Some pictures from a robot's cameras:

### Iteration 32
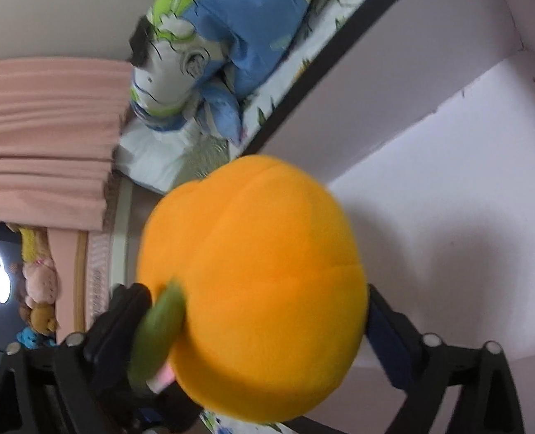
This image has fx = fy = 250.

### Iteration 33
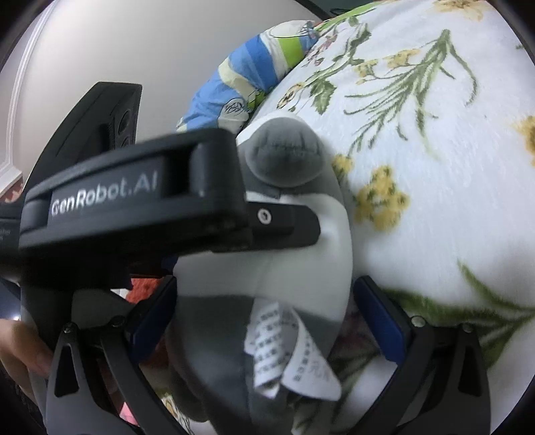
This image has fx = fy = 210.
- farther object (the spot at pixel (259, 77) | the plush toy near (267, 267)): the spot at pixel (259, 77)
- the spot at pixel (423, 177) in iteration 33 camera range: 8.5 cm
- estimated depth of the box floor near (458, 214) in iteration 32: 14.2 cm
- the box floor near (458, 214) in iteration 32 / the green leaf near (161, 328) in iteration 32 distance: 19.0 cm
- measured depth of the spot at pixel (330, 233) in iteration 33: 9.5 cm
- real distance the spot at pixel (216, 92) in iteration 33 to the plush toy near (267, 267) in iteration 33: 51.0 cm
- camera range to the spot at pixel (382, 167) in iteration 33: 11.3 cm
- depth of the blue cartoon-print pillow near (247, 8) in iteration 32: 26.7 cm
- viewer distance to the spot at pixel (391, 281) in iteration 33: 8.4 cm
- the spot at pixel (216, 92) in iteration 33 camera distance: 44.0 cm
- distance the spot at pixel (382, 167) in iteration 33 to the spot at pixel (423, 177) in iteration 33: 3.2 cm
